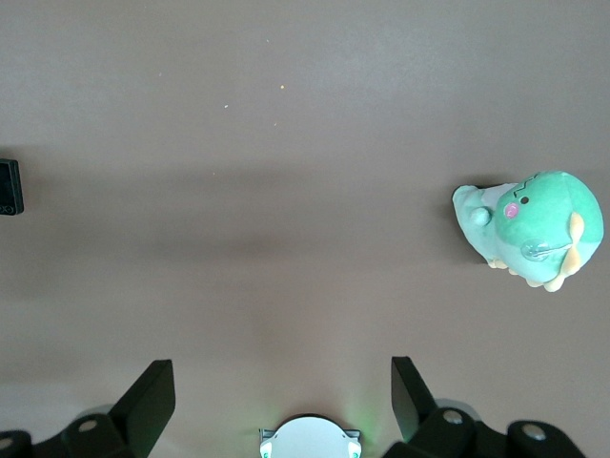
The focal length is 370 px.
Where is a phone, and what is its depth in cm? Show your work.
Pixel: (8, 187)
Edges: (11, 159), (11, 215)
Span in pixels = 215 - 159 = 56 px
Actual span ~ 8.3 cm
Distance from the camera = focal length * actual span / span in pixels = 370 * 8.3 / 56 = 54.8 cm
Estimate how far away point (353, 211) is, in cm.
55.5
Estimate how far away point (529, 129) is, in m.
0.515
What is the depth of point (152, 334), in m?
0.627
